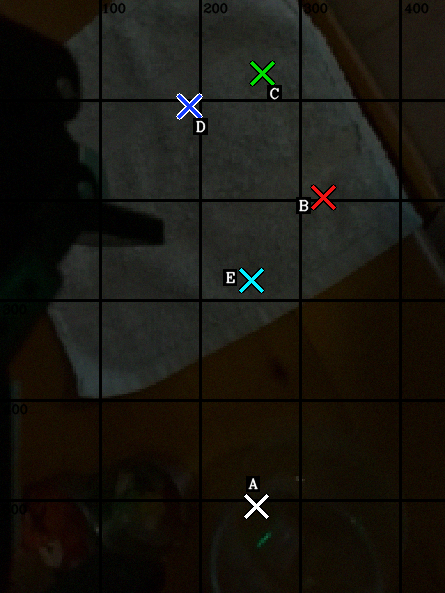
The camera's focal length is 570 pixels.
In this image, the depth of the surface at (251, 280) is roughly 0.356 m.
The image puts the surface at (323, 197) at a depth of 0.341 m.
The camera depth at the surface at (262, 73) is 0.352 m.
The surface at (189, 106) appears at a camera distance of 0.365 m.
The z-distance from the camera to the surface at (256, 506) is 0.335 m.
